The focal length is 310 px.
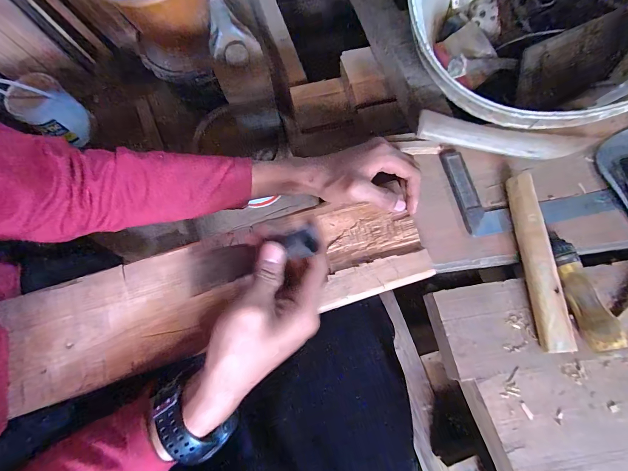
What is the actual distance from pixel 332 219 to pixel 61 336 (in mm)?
310

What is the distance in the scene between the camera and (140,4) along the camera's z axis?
2.182ft

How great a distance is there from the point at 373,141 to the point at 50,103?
1.258m

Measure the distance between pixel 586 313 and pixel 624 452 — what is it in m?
0.133

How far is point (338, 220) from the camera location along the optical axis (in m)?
0.364

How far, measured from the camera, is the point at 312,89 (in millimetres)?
639

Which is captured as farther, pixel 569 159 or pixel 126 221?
pixel 569 159

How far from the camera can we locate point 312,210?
363mm

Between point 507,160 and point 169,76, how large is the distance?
2.859 feet

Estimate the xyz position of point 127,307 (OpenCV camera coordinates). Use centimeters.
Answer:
(-19.8, 7.6, 33.1)

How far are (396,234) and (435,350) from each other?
0.947 ft

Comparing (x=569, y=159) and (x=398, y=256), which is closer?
(x=398, y=256)

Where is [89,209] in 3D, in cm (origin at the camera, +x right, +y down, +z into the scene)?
(-21.9, -2.6, 30.4)

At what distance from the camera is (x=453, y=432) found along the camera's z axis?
464 millimetres

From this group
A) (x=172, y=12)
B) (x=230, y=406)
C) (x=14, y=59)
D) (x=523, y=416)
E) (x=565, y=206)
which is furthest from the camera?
(x=14, y=59)

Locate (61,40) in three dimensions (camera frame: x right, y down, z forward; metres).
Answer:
(-0.942, -0.730, 1.162)

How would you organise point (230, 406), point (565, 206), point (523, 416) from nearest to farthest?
point (230, 406)
point (523, 416)
point (565, 206)

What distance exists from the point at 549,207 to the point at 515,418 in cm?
24.8

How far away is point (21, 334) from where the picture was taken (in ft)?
1.048

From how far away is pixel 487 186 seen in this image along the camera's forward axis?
0.398 metres

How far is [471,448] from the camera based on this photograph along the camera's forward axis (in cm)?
43.4

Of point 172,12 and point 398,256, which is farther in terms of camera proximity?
point 172,12

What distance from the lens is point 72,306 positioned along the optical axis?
33.1 centimetres
